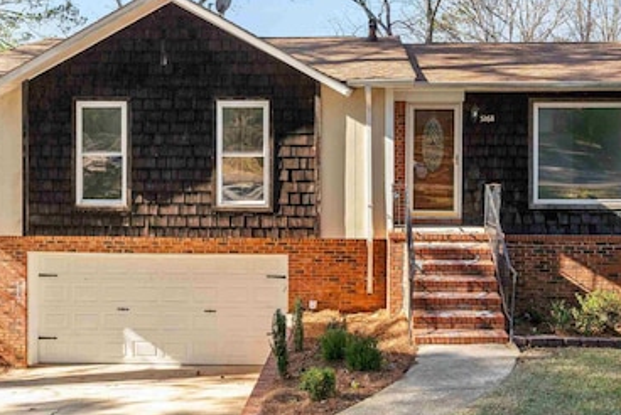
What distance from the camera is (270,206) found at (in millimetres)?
11030

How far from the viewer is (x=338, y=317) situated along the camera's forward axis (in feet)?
35.1

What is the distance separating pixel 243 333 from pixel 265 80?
4269 millimetres

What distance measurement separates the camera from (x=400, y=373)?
7.43 metres

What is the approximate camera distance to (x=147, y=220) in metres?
11.2

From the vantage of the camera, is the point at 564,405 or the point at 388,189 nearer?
the point at 564,405

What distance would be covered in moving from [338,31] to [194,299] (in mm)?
16751

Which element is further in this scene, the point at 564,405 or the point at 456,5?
the point at 456,5

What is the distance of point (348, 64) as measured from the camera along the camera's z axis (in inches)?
454

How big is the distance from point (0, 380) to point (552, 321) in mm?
8483

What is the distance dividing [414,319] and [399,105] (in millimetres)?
3815

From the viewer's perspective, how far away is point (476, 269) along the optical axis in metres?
9.59

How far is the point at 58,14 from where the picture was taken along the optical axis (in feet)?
70.9

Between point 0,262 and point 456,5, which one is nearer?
point 0,262

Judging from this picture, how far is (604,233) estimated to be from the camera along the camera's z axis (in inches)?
413

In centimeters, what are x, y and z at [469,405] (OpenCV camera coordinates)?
(143, 178, 619)

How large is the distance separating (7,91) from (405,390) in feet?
26.7

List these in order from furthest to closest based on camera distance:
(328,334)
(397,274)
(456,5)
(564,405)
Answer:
(456,5)
(397,274)
(328,334)
(564,405)

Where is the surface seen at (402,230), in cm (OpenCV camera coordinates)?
(140, 35, 1056)

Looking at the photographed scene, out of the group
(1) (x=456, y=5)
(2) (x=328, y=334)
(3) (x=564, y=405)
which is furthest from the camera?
(1) (x=456, y=5)

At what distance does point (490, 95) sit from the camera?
11.0 metres

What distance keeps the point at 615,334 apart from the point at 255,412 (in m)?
5.20

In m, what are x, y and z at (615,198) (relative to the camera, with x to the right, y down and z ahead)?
(4.75, -0.14, 10.68)
